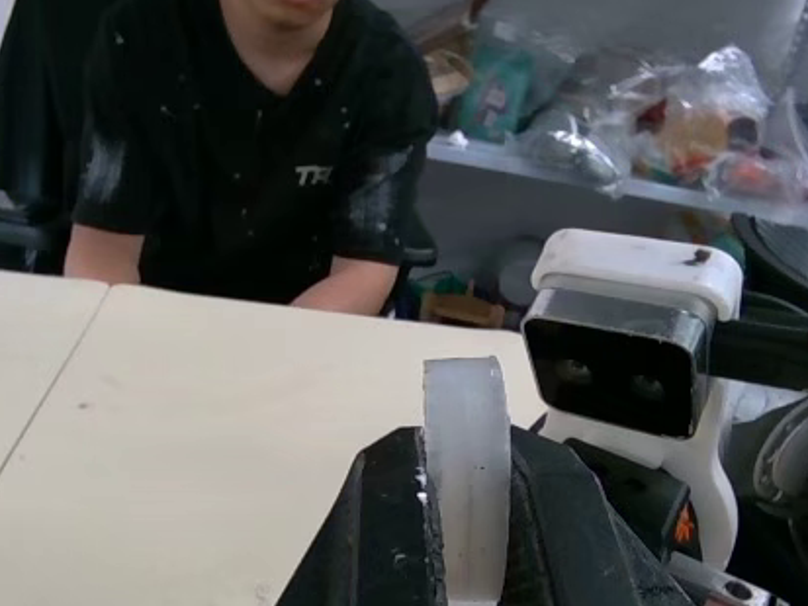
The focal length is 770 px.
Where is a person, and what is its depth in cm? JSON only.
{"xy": [251, 118], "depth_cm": 84.7}
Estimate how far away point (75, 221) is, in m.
0.88
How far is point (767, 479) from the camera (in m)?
0.28
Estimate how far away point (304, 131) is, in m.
0.86
